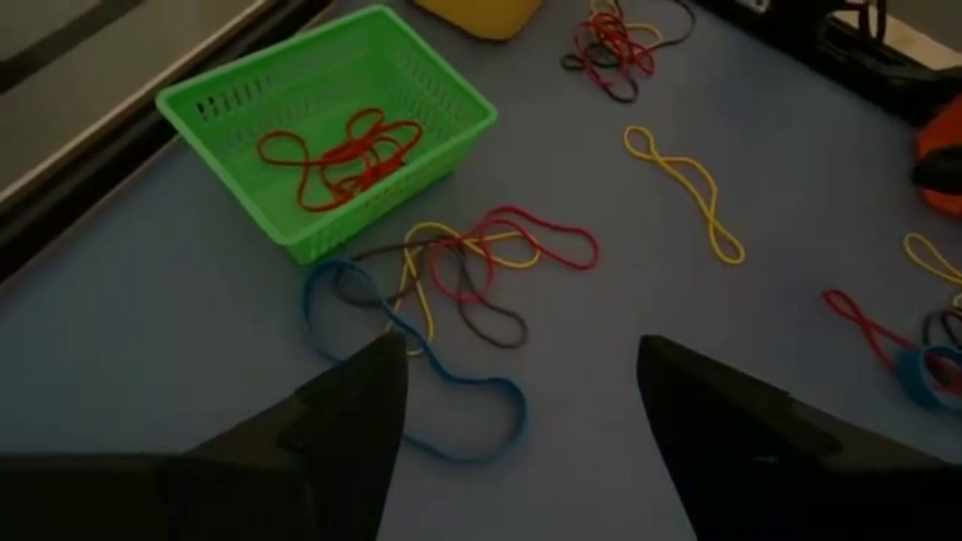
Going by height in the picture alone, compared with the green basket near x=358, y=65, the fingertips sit lower.
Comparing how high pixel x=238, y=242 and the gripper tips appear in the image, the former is higher.
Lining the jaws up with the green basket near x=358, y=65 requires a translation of 9.6 centimeters to the left and 7.7 centimeters up.
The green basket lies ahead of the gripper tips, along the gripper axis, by 25.8 centimeters.
